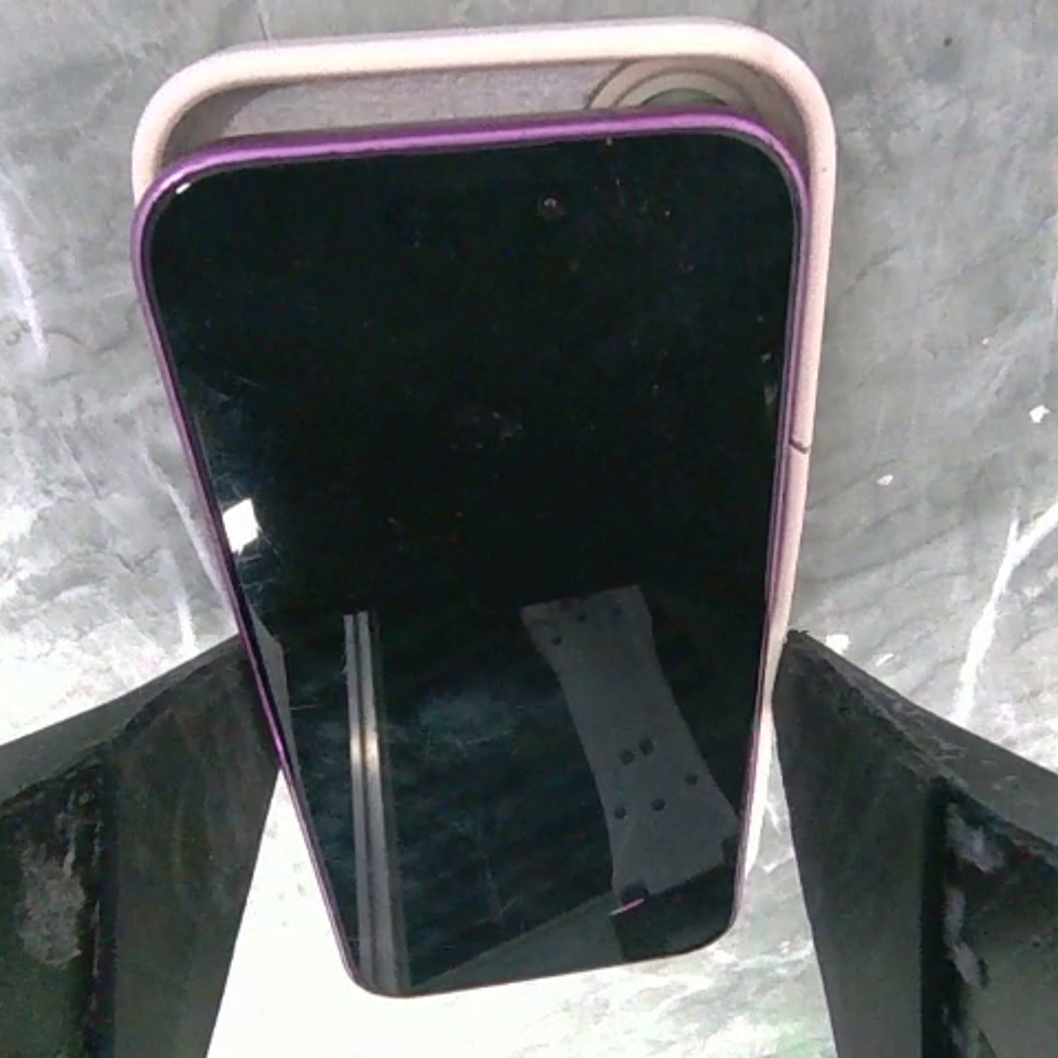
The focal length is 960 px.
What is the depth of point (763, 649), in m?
0.13
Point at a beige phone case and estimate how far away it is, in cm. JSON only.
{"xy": [347, 82], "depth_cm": 10.1}
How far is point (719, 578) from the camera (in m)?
0.13
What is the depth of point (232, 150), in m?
0.09
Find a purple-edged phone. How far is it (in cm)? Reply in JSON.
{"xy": [470, 307], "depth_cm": 10.3}
